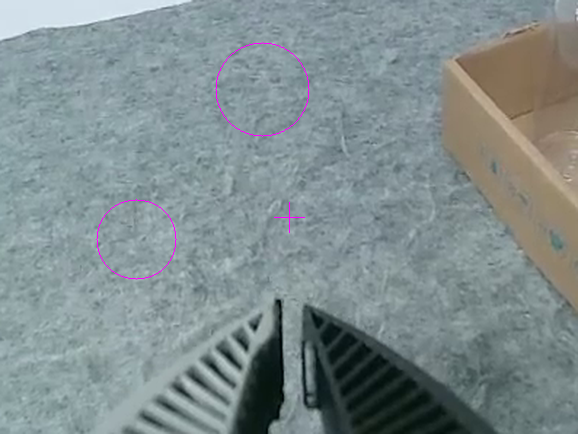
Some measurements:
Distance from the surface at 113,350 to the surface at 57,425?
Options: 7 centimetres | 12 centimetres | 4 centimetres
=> 4 centimetres
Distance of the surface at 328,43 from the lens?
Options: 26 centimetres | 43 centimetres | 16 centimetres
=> 43 centimetres
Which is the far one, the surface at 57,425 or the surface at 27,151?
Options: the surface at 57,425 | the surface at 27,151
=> the surface at 27,151
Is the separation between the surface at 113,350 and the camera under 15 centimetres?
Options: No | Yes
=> No
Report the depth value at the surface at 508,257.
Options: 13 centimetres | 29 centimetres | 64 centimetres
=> 29 centimetres
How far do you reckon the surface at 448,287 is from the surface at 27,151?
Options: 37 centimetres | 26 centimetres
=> 26 centimetres
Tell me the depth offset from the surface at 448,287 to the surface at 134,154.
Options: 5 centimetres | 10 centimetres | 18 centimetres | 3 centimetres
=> 10 centimetres
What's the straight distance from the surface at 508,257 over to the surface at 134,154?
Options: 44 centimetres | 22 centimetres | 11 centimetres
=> 22 centimetres
